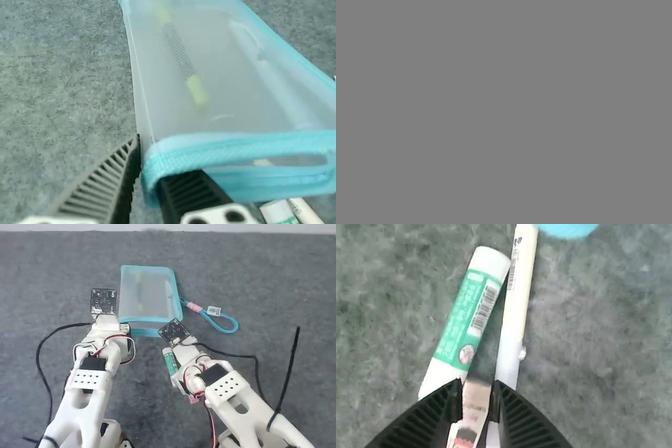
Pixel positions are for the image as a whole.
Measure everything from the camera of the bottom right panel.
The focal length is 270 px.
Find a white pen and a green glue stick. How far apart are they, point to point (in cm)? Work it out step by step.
White pen: at (519, 298), depth ≈ 14.0 cm
Green glue stick: at (468, 319), depth ≈ 13.4 cm
Offset in the image plane ≈ 2.8 cm
Depth offset = 14.0 - 13.4 = 0.6 cm
Distance = sqrt(offset in the image plane^2 + depth offset^2) = sqrt(2.8^2 + 0.6^2) = 2.9 cm
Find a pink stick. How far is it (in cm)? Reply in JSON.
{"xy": [461, 442], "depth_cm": 13.8}
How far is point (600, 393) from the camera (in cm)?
15.4
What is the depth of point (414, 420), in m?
0.101
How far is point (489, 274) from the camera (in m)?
0.135
